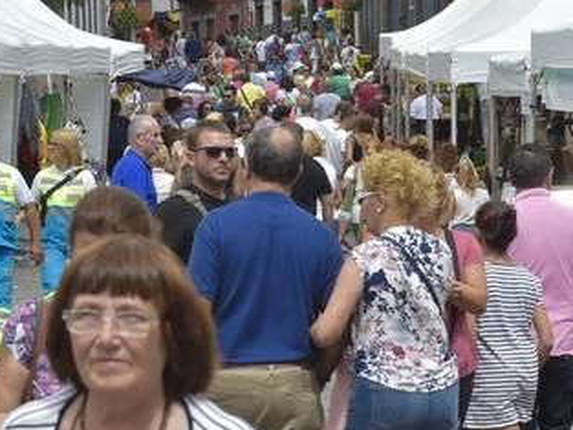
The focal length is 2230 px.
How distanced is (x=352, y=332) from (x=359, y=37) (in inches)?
2561

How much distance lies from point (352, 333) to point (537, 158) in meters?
2.82

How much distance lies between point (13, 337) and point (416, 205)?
1.99 m

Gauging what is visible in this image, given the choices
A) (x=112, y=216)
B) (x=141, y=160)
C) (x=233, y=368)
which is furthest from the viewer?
(x=141, y=160)

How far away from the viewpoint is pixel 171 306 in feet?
11.7

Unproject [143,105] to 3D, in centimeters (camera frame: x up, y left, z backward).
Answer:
(195, 253, -3965)

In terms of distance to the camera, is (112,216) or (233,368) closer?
(112,216)

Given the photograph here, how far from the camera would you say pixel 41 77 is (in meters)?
30.6

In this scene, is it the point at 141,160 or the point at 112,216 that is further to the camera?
the point at 141,160

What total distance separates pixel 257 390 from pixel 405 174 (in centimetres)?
109

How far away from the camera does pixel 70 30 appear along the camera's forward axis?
29047 millimetres

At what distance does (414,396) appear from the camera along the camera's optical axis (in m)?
7.11

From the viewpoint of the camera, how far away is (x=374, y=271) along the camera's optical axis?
7165 mm

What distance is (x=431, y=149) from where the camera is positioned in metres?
17.1

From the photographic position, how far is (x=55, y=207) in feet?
44.5

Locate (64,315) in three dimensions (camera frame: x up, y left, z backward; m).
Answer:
(-0.16, 0.36, -3.61)

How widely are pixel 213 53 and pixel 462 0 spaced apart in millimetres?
35219

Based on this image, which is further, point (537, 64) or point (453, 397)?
point (537, 64)

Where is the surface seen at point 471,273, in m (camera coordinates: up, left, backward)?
(-0.21, -0.66, -7.94)

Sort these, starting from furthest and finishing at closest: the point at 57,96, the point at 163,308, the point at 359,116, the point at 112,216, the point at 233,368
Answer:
1. the point at 57,96
2. the point at 359,116
3. the point at 233,368
4. the point at 112,216
5. the point at 163,308

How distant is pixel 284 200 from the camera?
6869 millimetres

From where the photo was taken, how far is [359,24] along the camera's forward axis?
72.8 meters

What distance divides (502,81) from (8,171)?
7.31 m
